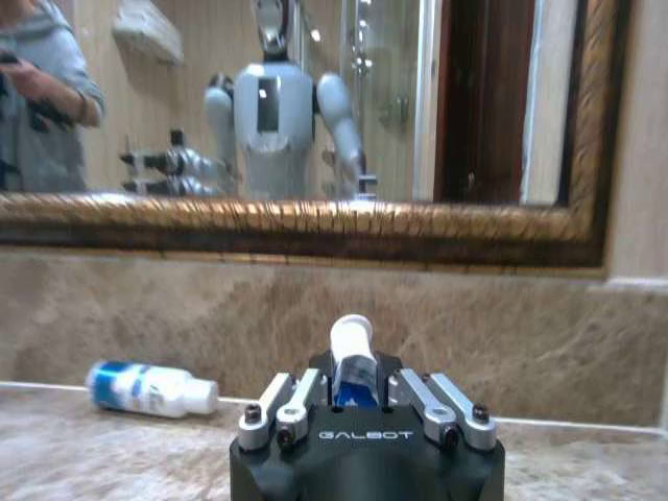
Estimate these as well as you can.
<question>Guess how far the point at <286, 103> is from the lens. (in cm)</question>
<answer>111.2 centimetres.</answer>
<question>Is the point at <456, 119> at a shallower depth than the point at <36, 225>?</question>
<answer>No.</answer>
<question>60 centimetres — is the point at <597, 99> closer than that to the camera?</question>
<answer>Yes.</answer>
<question>Find the depth of the point at <558, 167>. (in cm)</question>
<answer>35.0 centimetres.</answer>
